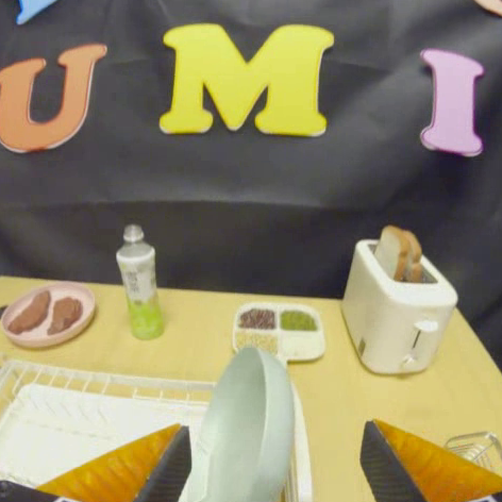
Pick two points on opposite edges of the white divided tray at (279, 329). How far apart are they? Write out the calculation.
Real size ≈ 15.9 cm
Edge pixels: (233, 328), (325, 335)
Size in pixels = √((325 − 233)² + (335 − 328)²) = 92 px
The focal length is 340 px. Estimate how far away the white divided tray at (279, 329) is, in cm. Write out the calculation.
Depth = focal length × real size ÷ size in pixels = 340 × 15.9 ÷ 92 = 58.8 cm
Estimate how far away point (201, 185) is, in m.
0.678
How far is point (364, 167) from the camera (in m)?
0.667
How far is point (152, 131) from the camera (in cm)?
60.4
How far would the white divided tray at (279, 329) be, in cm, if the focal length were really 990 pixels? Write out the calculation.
Depth = focal length × real size ÷ size in pixels = 990 × 15.9 ÷ 92 = 171.1 cm
